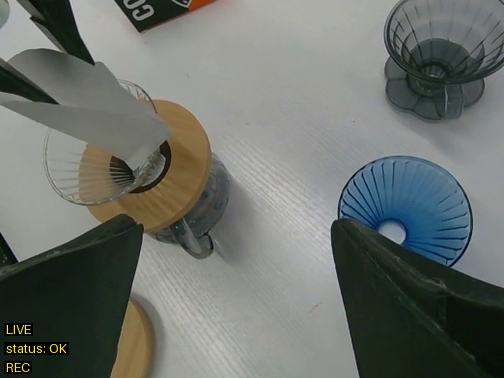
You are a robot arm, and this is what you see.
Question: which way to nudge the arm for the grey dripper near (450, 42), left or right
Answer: Right

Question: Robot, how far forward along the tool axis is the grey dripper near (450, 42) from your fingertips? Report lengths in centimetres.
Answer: 25.3 cm

